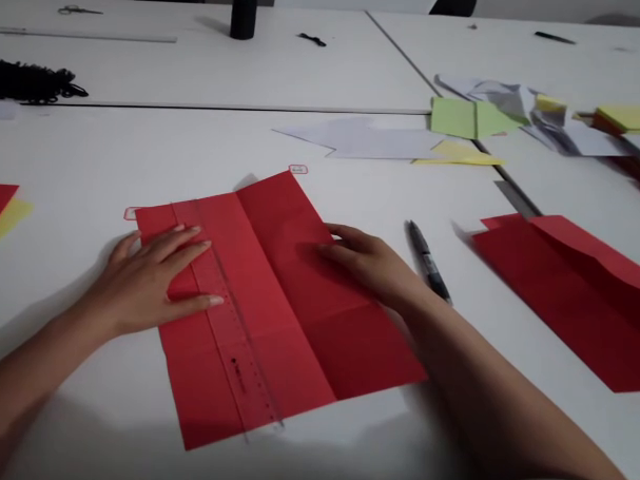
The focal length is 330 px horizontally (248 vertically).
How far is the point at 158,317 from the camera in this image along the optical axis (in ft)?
0.97

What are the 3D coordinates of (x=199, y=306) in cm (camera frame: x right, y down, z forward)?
(-11.7, 8.6, 32.4)

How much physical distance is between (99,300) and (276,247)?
192 mm

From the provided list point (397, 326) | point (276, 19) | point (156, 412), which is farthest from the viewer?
point (276, 19)

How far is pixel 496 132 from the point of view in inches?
25.04

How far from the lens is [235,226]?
395 mm

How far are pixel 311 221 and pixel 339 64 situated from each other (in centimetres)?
53.3

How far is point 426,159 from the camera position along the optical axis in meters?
0.55

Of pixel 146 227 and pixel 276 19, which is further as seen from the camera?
pixel 276 19

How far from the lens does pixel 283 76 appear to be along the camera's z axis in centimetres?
58.6

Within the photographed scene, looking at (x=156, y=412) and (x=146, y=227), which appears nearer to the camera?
(x=156, y=412)

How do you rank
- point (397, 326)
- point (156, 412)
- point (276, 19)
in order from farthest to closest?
point (276, 19)
point (397, 326)
point (156, 412)

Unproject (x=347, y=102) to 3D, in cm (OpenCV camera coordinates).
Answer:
(5.2, -32.9, 58.4)

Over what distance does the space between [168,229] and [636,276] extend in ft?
1.75

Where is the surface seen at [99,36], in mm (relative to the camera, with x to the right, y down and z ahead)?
(-449, -558, 528)

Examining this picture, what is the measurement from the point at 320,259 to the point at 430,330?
12.2 centimetres

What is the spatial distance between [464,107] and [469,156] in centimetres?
16.1

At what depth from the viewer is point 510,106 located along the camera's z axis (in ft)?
2.15

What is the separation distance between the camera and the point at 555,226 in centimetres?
51.9

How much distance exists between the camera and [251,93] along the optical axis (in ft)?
1.75

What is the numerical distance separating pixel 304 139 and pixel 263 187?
6.65 inches

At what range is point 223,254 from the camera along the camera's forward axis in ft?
1.22
